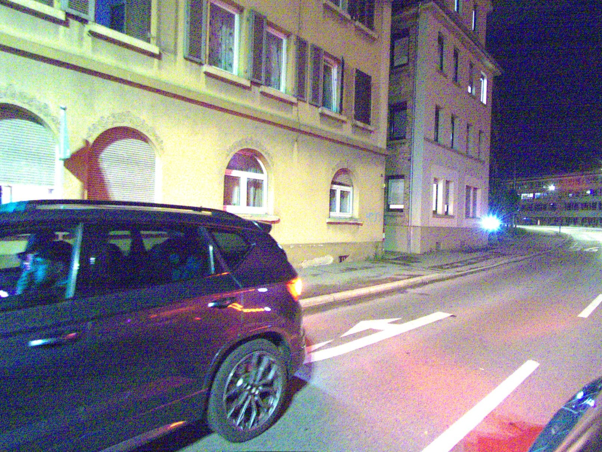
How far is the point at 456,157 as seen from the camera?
18672 mm

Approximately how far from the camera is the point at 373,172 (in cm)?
1325

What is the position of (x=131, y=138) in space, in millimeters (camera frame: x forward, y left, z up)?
(7061, 3324, 1644)

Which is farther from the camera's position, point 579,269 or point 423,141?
point 423,141

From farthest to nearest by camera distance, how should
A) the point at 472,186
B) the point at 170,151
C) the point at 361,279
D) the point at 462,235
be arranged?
the point at 472,186 → the point at 462,235 → the point at 361,279 → the point at 170,151

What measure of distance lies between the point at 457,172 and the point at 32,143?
58.7ft

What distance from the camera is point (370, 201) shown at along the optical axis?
13.2 m

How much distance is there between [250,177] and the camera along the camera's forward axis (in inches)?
386

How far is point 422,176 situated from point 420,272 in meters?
6.99

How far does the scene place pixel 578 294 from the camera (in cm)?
836

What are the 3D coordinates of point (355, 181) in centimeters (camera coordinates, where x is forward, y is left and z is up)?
(1267, -180, 143)

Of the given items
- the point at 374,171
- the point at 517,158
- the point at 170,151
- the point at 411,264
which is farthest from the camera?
the point at 517,158

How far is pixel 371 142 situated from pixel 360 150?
762 mm

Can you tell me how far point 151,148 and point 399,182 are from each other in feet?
40.1

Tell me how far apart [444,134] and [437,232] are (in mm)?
4353

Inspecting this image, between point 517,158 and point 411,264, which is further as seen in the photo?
point 517,158

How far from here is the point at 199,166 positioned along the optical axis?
7.98m

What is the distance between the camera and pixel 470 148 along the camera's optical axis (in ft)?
67.9

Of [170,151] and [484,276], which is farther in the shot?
[484,276]

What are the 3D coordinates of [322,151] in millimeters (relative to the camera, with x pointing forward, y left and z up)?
(11115, -626, 2105)

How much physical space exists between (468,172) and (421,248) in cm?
646

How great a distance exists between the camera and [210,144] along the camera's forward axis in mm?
8186

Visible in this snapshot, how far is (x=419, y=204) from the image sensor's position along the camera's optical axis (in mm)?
16222
